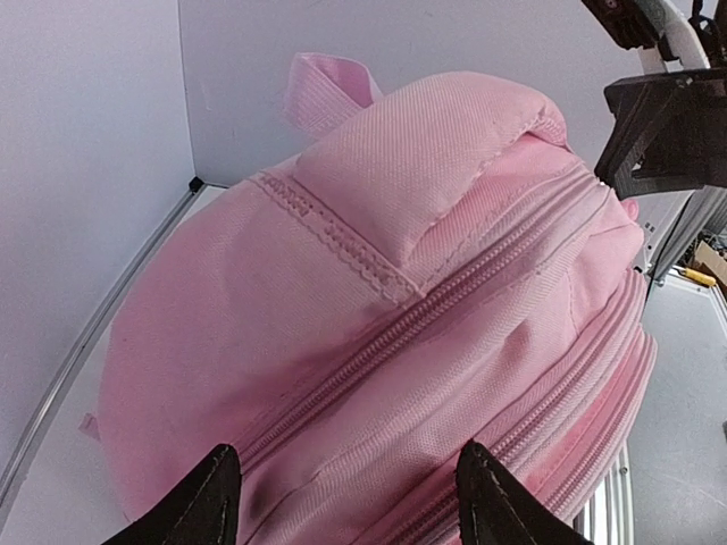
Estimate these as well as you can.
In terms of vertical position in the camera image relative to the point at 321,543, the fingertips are further up.
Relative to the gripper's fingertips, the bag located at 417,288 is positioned 16 millimeters right, 39 millimeters up and 25 millimeters forward.
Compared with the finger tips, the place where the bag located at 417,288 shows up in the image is higher.
